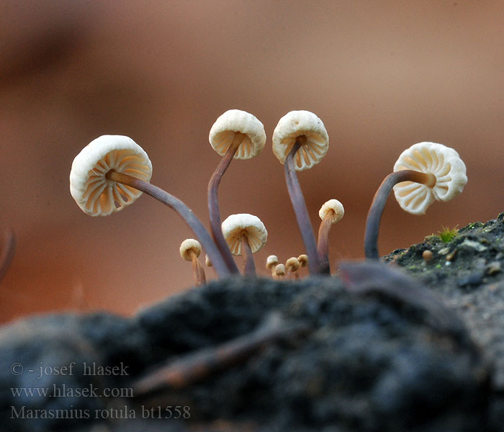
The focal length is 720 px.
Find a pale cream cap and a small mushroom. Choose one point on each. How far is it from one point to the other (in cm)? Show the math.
Pale cream cap: at (96, 171), depth: about 10.0 cm
Small mushroom: at (231, 145), depth: about 10.5 cm
Difference across the image: about 1.9 cm
Depth difference = 10.5 - 10.0 = 0.5 cm
Total distance = sqrt(difference across the image^2 + depth difference^2) = sqrt(1.9^2 + 0.5^2) = 2.0 cm
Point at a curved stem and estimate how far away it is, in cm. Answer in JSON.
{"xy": [215, 202], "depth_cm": 10.0}
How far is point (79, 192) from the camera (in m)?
0.098
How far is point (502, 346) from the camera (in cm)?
7.1
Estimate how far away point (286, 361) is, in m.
0.060
